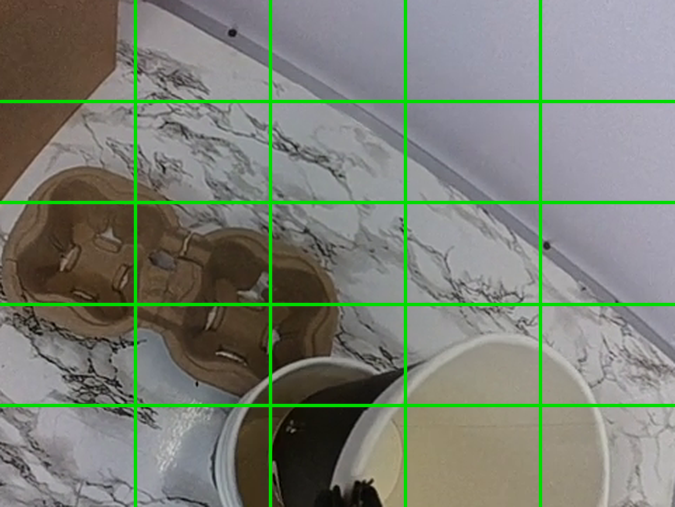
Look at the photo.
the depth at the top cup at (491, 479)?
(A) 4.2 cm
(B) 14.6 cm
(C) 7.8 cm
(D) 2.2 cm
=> B
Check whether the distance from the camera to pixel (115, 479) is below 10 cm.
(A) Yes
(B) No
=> B
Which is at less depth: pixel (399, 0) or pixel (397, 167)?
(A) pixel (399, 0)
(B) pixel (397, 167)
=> A
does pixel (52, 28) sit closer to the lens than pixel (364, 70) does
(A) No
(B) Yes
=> B
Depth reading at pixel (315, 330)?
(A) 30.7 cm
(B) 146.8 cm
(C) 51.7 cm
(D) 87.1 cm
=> A
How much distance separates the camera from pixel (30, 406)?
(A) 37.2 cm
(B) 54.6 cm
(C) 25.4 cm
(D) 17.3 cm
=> C
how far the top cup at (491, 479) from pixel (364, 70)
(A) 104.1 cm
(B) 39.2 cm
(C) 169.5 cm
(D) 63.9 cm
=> B
